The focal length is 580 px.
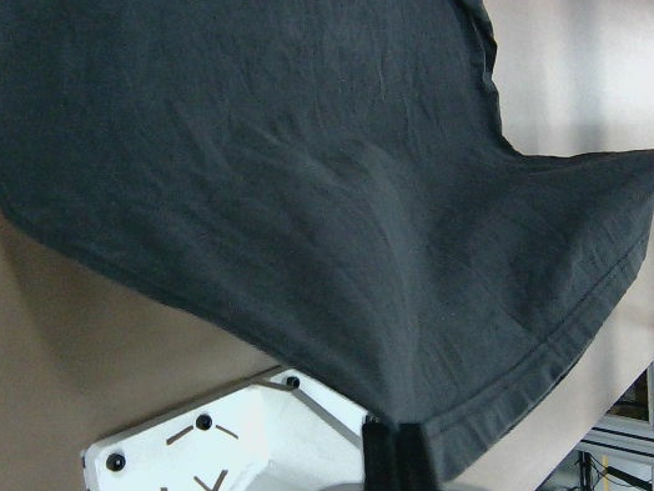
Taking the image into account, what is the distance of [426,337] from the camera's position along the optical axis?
0.909ft

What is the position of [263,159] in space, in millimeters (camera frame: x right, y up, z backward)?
(-27, 36, -247)

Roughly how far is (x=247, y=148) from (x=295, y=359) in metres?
0.104

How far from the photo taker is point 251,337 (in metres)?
0.190

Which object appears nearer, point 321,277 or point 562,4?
point 321,277

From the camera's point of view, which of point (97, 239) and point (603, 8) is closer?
point (97, 239)

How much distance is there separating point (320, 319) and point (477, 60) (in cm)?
42.2

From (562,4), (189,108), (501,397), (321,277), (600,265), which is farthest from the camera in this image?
(562,4)

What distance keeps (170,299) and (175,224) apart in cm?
2.8

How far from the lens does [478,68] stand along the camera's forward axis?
21.09 inches

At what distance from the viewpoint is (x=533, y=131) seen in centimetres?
68.1

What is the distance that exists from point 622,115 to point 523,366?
0.726 meters

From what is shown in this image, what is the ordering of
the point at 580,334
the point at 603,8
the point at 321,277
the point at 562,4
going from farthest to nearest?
the point at 603,8 > the point at 562,4 > the point at 580,334 > the point at 321,277

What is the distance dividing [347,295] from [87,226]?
95 millimetres

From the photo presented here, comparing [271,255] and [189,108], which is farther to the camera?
[189,108]

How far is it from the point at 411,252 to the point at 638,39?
2.761 feet

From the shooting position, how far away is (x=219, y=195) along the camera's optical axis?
0.733ft

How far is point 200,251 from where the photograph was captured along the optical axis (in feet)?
0.671

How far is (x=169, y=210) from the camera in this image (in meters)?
0.213

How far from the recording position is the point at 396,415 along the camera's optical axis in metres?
0.166

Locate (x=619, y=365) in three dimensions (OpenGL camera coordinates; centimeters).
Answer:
(44.0, -18.0, -85.6)

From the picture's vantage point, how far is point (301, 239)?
0.214 metres

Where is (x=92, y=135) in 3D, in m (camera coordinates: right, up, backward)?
(-0.086, 0.040, -0.216)
